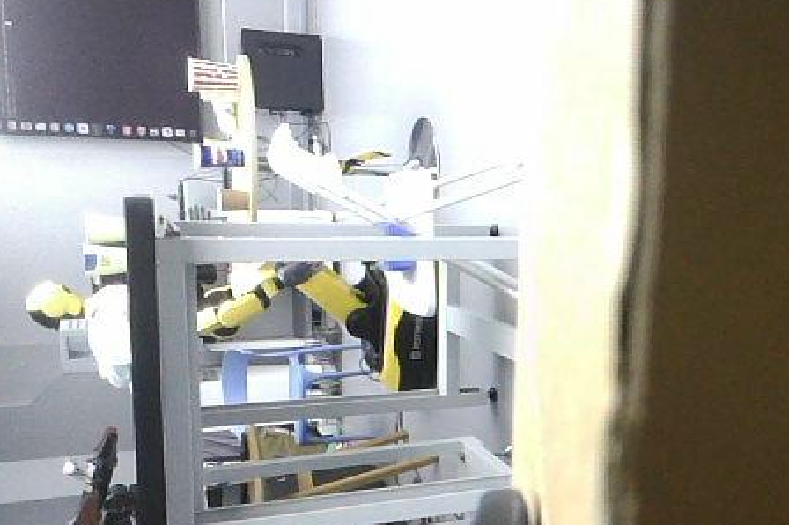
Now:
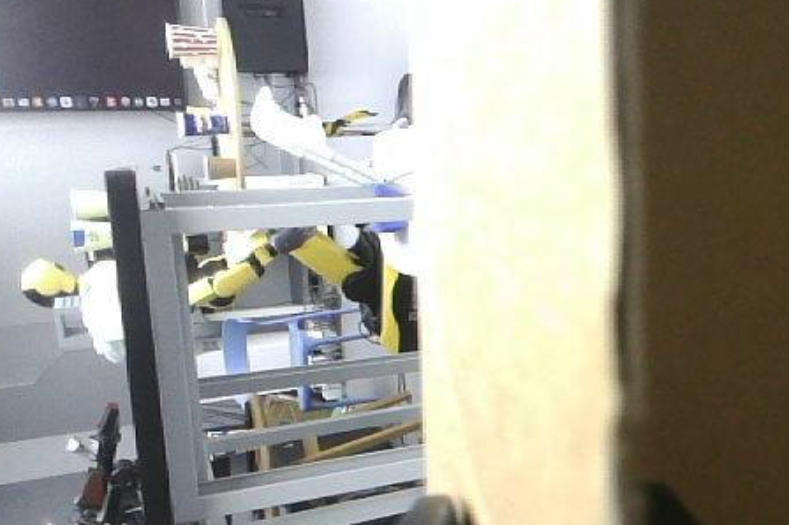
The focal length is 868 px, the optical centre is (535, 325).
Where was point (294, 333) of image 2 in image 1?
[295, 367]
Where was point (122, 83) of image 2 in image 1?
[140, 113]
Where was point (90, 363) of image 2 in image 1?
[92, 386]
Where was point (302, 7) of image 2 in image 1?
[320, 48]
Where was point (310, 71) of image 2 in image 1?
[326, 110]
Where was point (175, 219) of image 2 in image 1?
[190, 247]
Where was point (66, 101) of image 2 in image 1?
[82, 127]
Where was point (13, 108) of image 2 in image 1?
[30, 131]
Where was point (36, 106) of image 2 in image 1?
[53, 131]
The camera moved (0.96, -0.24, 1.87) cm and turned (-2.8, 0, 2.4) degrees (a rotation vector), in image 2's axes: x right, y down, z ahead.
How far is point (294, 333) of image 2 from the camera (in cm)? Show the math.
Same point in image 1: (295, 367)
Lens distortion: small
Without the rotation = (295, 367) rotated by (2.8, 0, -2.4) degrees = (296, 335)
Parallax in x = 296 − 294 = 2 px, too small to triangulate
Depth by eye ≈ 398.0 cm
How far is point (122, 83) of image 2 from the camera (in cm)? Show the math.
Same point in image 1: (140, 113)
Lens distortion: small
Without the rotation = (140, 113) rotated by (2.8, 0, -2.4) degrees = (125, 85)
Parallax in x = 125 − 122 = 3 px, too small to triangulate
Depth by eye ≈ 400.5 cm
